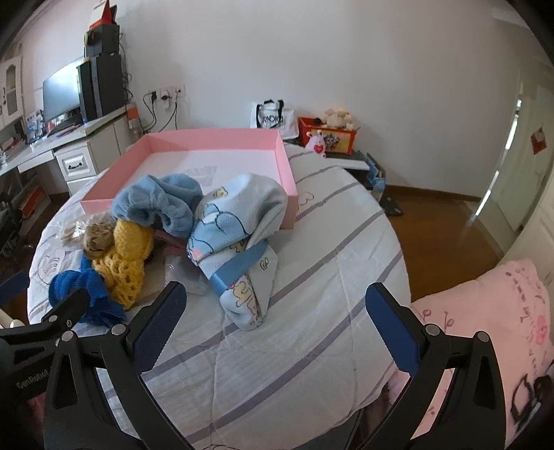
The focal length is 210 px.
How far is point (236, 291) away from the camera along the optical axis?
0.16 meters

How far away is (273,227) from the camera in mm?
184

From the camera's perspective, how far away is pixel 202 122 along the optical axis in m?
1.22

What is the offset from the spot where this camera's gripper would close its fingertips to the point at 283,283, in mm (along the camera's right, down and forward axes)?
(8, 20, 65)

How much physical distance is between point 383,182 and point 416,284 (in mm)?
690

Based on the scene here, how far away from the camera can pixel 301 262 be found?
0.704 feet

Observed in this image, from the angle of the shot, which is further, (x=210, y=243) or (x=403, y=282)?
(x=403, y=282)

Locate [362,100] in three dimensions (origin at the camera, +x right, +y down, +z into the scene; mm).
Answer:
(596, -837, 1192)

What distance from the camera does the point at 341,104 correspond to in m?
1.22

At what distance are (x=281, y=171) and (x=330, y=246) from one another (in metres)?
0.15

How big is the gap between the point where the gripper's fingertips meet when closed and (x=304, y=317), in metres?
0.06

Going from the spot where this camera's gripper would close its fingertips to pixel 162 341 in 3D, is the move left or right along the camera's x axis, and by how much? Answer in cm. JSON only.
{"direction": "left", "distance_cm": 5.1}

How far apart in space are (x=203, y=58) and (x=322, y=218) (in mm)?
1273

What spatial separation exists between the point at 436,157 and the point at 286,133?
4.864 feet

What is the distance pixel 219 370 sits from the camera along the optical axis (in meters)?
0.13

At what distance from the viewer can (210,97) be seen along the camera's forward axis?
1116 millimetres

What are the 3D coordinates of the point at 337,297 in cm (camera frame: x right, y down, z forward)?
(5.8, 6.9, 18.4)

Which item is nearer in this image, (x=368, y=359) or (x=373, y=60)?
(x=368, y=359)

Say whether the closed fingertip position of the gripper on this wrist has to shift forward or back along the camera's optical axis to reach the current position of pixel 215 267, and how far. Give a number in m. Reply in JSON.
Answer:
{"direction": "forward", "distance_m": 0.032}

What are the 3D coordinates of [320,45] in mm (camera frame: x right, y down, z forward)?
(278, -1080, 941)

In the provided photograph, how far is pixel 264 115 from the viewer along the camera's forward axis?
3.727ft

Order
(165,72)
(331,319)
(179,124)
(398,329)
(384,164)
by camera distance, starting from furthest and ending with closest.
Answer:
1. (384,164)
2. (179,124)
3. (165,72)
4. (331,319)
5. (398,329)

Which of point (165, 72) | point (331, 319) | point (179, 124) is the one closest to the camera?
point (331, 319)

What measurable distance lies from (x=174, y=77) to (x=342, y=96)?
108.1cm

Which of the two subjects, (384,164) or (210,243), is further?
(384,164)

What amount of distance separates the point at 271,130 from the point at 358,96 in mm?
1176

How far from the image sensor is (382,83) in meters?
1.10
